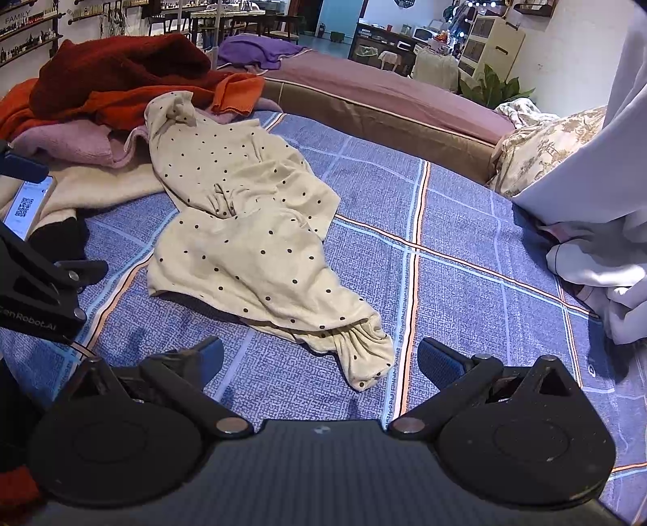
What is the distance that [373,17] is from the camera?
11.787ft

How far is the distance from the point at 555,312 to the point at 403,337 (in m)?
0.312

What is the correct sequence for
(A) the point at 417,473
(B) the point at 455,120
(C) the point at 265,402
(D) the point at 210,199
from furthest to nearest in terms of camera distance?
(B) the point at 455,120, (D) the point at 210,199, (C) the point at 265,402, (A) the point at 417,473

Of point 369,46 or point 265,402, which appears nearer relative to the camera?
point 265,402

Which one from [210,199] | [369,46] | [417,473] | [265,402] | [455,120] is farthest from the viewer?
[369,46]

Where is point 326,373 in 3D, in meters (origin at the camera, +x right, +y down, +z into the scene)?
(0.005, 0.108, 0.285)

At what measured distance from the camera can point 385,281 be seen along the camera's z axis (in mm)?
382

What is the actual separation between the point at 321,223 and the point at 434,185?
0.259 metres

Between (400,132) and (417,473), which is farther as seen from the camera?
(400,132)

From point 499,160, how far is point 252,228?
1.038 meters

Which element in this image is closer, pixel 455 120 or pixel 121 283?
pixel 121 283

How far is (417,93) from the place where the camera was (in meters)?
1.065

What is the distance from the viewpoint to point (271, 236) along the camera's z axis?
29.8 centimetres

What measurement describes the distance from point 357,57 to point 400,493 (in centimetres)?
503.0

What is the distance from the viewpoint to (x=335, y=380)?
0.281 meters

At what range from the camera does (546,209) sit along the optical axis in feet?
1.552

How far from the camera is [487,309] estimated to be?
0.380 meters

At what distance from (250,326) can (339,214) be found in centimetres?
22.2

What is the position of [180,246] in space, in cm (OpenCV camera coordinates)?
(-15.9, -1.9, 31.5)

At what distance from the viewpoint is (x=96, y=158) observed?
1.077 ft

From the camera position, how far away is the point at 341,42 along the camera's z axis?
4114mm

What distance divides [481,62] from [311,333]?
105.77 inches

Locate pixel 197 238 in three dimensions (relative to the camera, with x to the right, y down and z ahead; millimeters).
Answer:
(-139, -27, 319)
